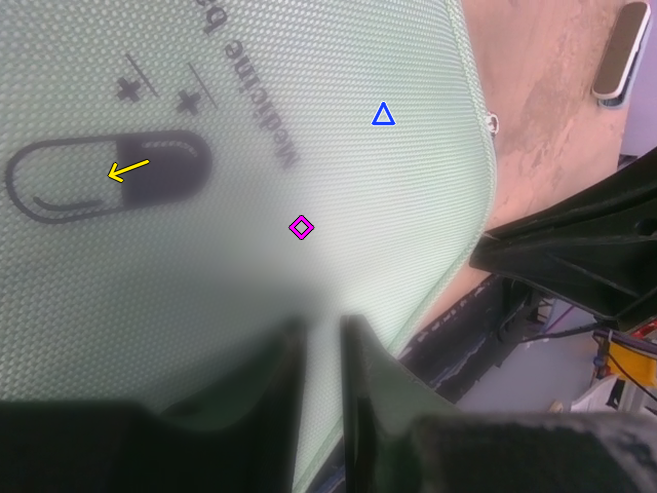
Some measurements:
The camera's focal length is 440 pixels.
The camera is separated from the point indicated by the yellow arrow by 10 cm.
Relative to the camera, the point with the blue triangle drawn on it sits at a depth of 15 cm.
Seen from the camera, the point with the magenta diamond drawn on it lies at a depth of 14 cm.
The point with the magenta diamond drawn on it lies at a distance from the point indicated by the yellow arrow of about 6 cm.
